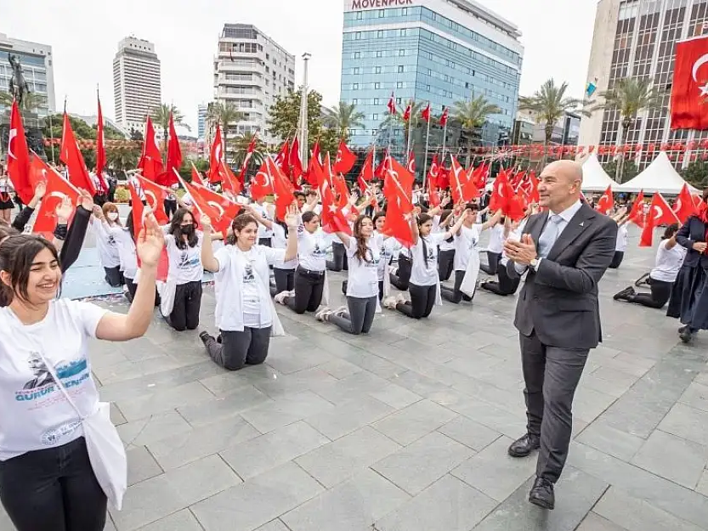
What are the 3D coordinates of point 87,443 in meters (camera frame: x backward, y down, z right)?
(-1.97, 0.78, -1.17)

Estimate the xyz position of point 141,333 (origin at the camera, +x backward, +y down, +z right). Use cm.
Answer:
(-216, 32, -102)

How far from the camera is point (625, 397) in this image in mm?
4946

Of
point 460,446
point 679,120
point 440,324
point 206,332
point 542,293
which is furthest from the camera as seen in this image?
point 679,120

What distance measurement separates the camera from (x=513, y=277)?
3.52 m

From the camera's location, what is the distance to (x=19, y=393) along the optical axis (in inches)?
72.3

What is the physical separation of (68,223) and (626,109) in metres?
40.8

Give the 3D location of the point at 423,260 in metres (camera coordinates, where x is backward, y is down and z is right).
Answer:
(-7.05, -0.08, 1.02)

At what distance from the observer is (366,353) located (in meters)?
5.67

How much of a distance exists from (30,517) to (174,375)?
9.47ft

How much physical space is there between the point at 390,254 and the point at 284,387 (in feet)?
10.00

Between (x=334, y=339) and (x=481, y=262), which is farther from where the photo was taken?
(x=481, y=262)

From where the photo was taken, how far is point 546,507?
305 cm

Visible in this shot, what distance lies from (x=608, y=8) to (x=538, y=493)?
70996mm

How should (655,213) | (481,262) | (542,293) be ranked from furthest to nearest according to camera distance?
(481,262)
(655,213)
(542,293)

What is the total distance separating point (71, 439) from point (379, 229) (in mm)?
5585

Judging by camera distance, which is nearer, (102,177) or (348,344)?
(348,344)

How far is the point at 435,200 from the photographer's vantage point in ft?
45.6

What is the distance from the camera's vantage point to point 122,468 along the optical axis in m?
2.09

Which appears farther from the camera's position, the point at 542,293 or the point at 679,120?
the point at 679,120

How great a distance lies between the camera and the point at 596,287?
318 centimetres

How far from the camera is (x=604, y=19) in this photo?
5923 centimetres

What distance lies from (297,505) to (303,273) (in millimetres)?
4374
